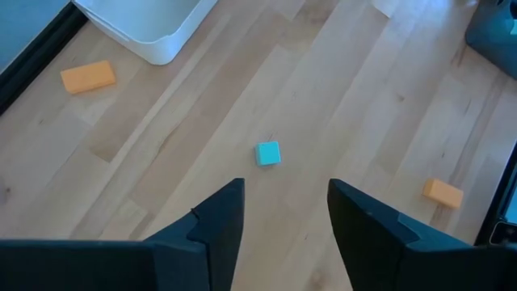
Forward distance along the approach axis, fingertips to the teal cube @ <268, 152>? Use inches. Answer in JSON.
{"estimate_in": 10}
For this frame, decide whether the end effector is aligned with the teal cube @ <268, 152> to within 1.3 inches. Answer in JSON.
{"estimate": false}
